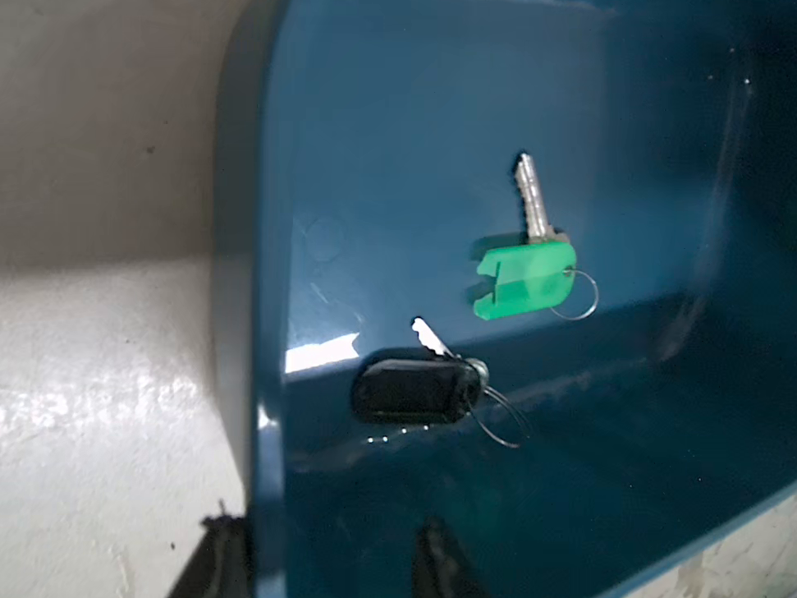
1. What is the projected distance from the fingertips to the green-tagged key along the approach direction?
10.0 centimetres
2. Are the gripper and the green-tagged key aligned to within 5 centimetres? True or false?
false
